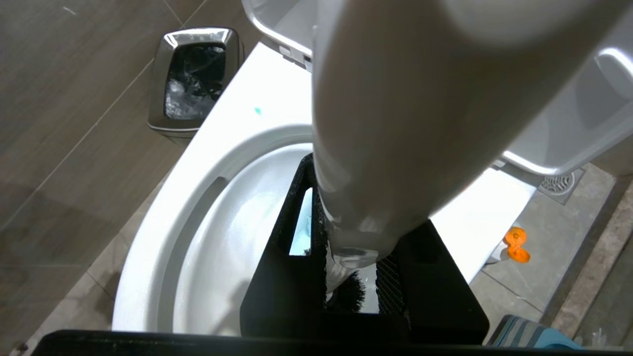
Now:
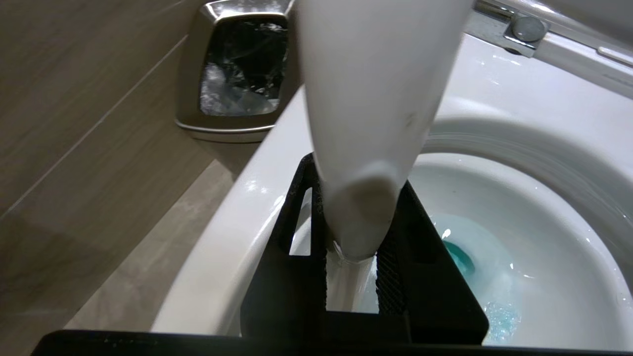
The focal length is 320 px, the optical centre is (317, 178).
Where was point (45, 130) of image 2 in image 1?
[58, 132]
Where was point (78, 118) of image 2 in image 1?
[80, 123]
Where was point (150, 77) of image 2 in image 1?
[130, 89]
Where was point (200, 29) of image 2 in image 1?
[162, 54]
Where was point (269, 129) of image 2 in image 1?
hidden
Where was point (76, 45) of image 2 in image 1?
[75, 73]
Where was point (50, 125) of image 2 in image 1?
[61, 129]
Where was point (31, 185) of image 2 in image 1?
[51, 171]
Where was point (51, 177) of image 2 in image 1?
[64, 165]
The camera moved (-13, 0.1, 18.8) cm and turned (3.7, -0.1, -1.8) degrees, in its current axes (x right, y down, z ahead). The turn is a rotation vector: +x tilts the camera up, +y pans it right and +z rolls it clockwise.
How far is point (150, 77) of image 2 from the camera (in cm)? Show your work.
Same point in image 1: (130, 89)
Lens distortion: small
Without the rotation = (130, 89) rotated by (-3.7, 0.1, 1.8) degrees = (136, 105)
Shift in y = 105 - 77 = 28 px
Pixels from centre = 105 - 178 = -73 px
Depth = (focal length * move down - pixels from centre * move ahead) / shift = (320 * 0.1 - (-73) * 18.8) / 28 = (32 - (-1372.4)) / 28 = 1404.4 / 28 = 50.2 cm
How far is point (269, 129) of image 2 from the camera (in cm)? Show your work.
Same point in image 1: hidden, so can't triangulate
Depth ≈ 40.8 cm
